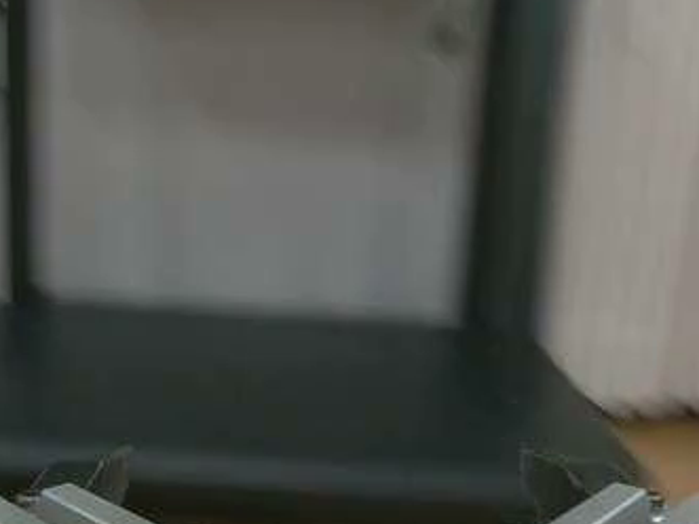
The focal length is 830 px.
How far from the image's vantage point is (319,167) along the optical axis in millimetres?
880

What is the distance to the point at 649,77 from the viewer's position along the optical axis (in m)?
0.815

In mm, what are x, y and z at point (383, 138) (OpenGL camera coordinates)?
(34, 130, -878)

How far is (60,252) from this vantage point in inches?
33.94

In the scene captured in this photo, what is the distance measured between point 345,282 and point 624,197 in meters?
0.295

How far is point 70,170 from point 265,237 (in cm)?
21.8

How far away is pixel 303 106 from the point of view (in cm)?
86.9

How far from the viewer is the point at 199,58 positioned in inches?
33.55

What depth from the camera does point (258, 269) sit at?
89.0cm

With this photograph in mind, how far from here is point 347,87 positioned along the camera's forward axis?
867 millimetres

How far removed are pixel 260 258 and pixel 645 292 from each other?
1.292 ft

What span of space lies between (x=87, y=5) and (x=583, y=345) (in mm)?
612

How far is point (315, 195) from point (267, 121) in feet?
0.307

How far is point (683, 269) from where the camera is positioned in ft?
2.774

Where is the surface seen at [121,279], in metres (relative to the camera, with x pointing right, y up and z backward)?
(-0.248, -0.020, -0.880)

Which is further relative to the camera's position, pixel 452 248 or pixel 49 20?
pixel 452 248

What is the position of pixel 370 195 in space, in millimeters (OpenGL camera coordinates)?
(21, 71, -888)

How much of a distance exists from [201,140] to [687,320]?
527 millimetres

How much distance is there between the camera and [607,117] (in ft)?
2.672
